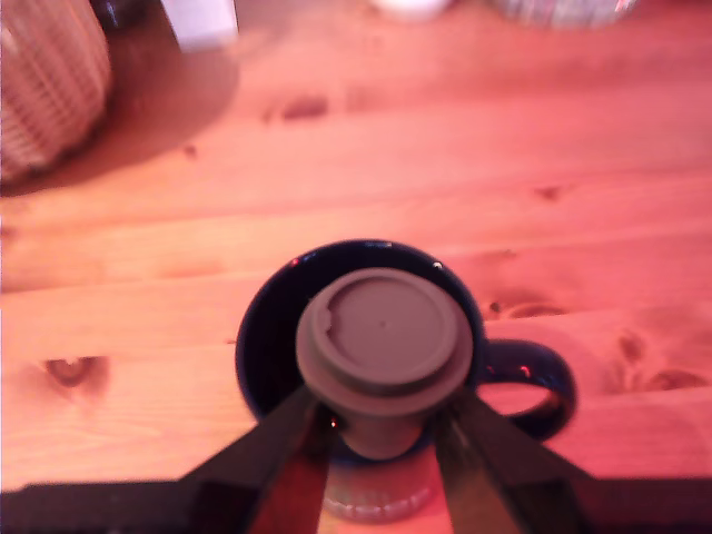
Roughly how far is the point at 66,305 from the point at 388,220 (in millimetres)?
199

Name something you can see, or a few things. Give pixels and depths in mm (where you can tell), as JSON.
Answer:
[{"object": "white box", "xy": [200, 17], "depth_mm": 439}, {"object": "reddish pine table", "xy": [445, 167], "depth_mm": 350}, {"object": "wicker basket", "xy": [50, 78]}, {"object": "coffee capsule", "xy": [382, 334], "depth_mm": 97}, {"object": "black coffee cup", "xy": [264, 334]}]

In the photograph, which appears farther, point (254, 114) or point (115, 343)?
point (254, 114)

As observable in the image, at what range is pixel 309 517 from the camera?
0.10 meters

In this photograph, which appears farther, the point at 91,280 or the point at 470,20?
the point at 470,20

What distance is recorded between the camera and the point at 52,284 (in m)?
0.31

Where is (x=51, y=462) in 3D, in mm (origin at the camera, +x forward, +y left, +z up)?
(244, 145, -94)

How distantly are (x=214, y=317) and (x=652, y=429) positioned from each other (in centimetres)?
23.1

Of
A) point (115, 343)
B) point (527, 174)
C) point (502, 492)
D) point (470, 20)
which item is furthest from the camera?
point (470, 20)

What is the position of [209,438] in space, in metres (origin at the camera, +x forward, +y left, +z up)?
(0.249, 0.071, -0.084)

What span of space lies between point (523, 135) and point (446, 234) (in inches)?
4.30

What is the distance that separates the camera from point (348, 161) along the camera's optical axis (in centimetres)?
35.8

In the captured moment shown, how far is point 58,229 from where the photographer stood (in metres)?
0.33

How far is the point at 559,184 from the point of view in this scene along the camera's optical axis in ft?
1.09

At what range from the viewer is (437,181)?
0.34m

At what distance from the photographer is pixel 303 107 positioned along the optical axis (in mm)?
397

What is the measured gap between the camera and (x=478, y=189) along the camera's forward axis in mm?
336

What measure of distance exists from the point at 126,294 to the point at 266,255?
0.09m
